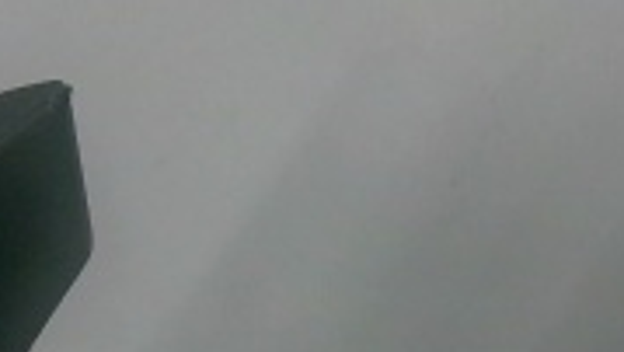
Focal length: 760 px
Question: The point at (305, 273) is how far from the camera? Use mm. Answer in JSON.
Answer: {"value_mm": 172}

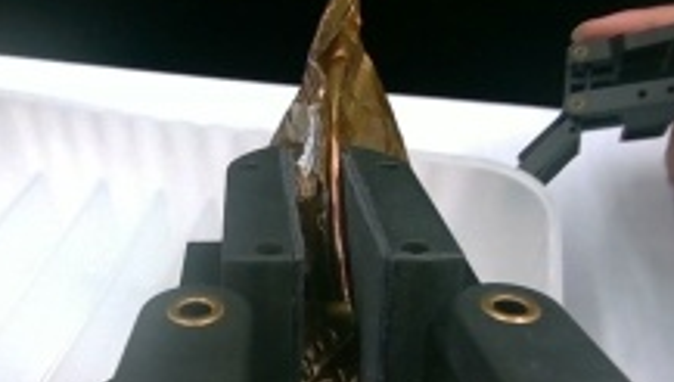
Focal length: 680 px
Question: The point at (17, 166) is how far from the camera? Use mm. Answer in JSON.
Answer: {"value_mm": 275}

